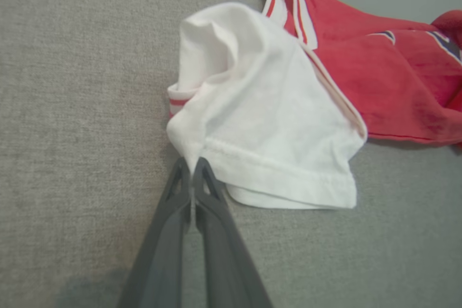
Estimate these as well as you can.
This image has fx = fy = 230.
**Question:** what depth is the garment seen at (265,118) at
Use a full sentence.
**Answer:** The depth of the garment seen at (265,118) is 113 millimeters.

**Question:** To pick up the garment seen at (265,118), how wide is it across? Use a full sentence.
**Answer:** The garment seen at (265,118) measures 88 millimeters across.

